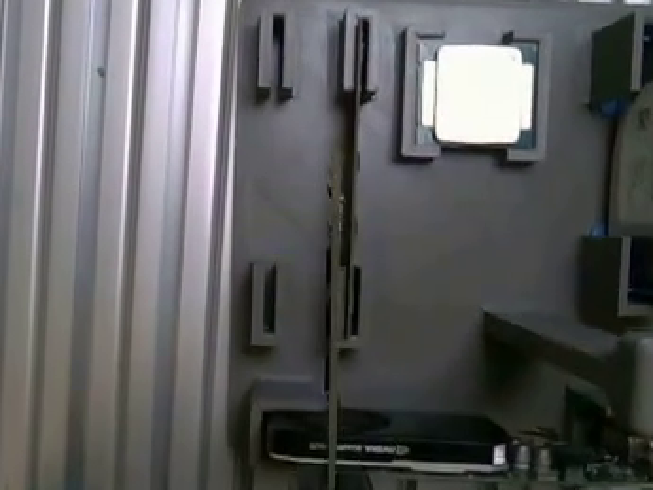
What's the depth of the spot at <335, 288> in this frame? Round it.

0.33 m

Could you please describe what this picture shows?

The picture shows a dark grey board with raised brackets, one of them holding a square silver chip, with thin upright strips in the middle, a black electronic part at the bottom and a ridged silvery surface on the left.

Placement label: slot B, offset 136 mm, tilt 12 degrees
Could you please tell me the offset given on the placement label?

The offset given is 136 mm.

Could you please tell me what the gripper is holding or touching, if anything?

No gripper fingers can be clearly made out, and nothing is plainly seen being held.

In this photo, does the grey fixture at <419, 269> lie less than 0.15 m from the point the shot was taken from? Yes or no?

no

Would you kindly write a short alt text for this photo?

Computer parts set in grey holders on a dark grey board beside a ridged metallic surface.

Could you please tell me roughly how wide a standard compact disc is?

A standard compact disc is about 12 centimetres across.

